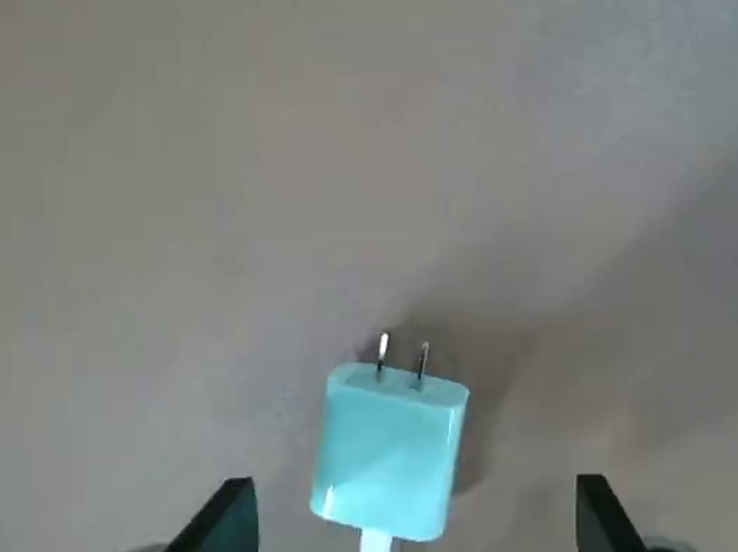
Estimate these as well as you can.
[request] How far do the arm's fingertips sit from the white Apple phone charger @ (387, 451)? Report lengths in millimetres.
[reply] 12
